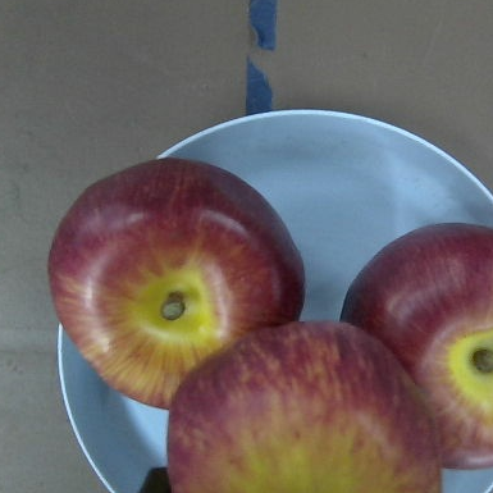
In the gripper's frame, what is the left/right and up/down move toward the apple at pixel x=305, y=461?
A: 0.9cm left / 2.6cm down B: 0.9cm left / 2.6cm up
B: 0.9cm left / 2.6cm up
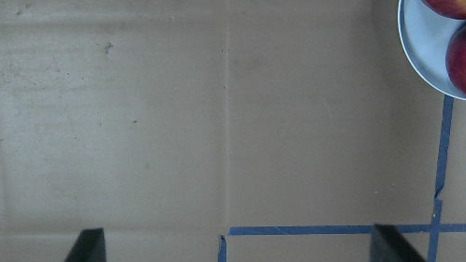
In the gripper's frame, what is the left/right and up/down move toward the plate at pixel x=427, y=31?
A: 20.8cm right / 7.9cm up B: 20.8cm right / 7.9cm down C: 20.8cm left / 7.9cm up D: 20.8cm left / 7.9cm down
A: 20.8cm right / 7.9cm up
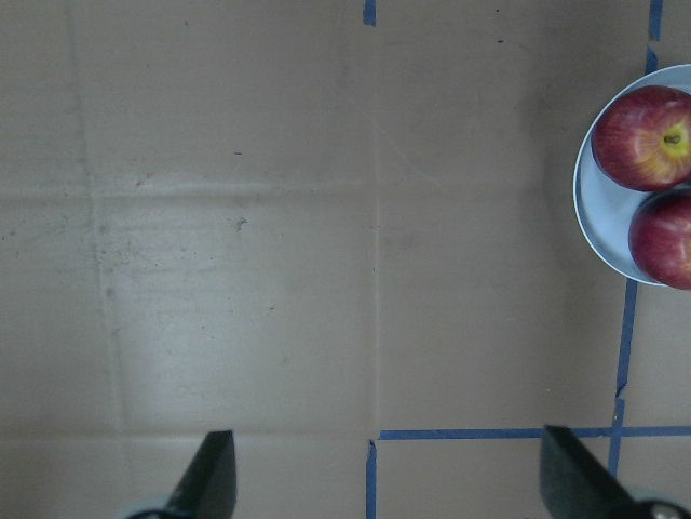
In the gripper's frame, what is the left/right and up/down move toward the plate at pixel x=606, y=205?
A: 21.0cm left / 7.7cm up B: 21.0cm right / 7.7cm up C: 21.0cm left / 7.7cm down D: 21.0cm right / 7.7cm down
B: 21.0cm right / 7.7cm up
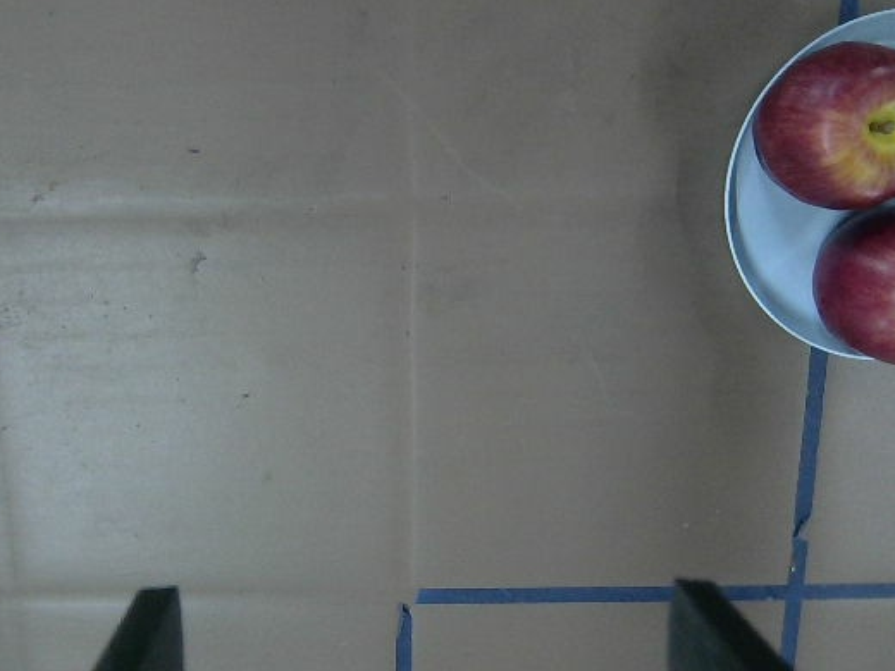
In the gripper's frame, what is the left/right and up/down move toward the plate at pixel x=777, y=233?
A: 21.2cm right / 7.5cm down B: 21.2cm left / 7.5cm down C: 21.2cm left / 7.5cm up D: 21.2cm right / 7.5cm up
D: 21.2cm right / 7.5cm up
